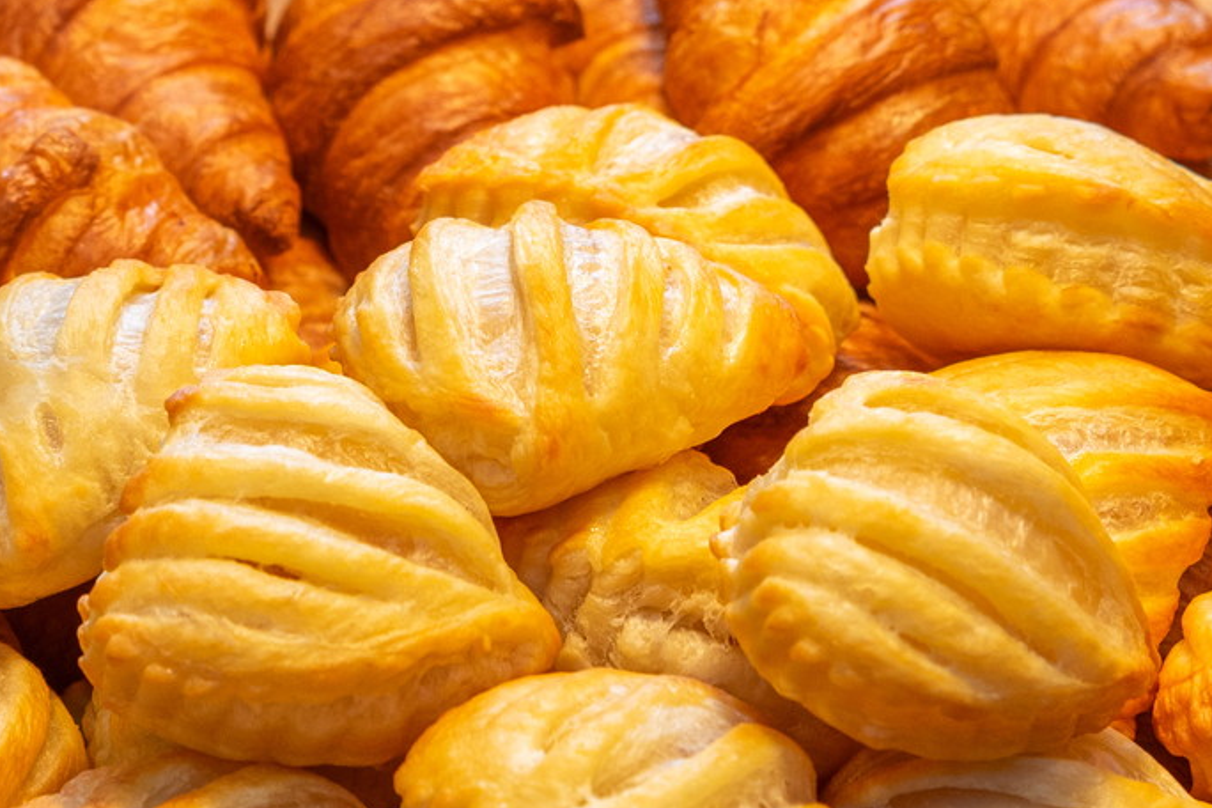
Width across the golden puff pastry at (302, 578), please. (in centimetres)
I'd put it at 6 cm.
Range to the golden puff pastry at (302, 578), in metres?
Roughly 0.57 m.
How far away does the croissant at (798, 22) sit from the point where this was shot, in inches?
Looks like 26 in.
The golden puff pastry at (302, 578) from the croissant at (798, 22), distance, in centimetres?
Around 15 cm.
